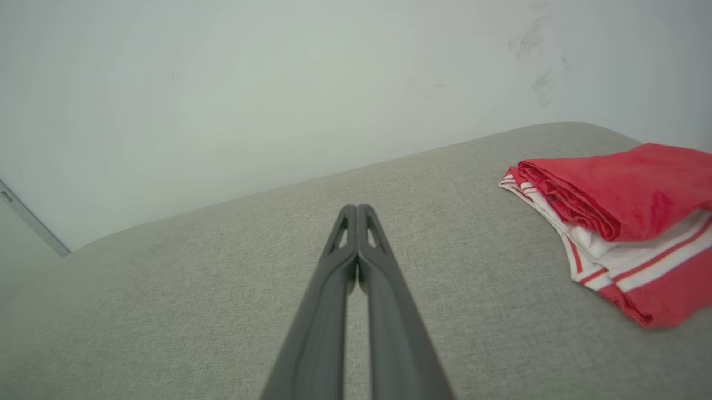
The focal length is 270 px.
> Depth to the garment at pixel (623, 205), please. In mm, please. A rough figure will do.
It's roughly 198 millimeters from the lens.
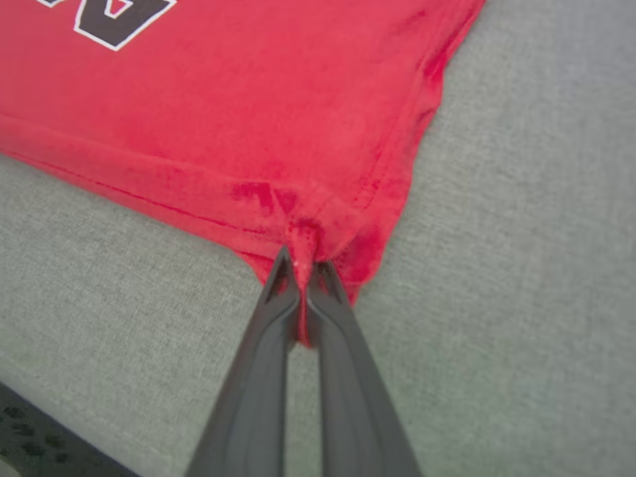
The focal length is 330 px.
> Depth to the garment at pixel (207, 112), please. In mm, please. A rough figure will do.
It's roughly 150 millimeters from the lens.
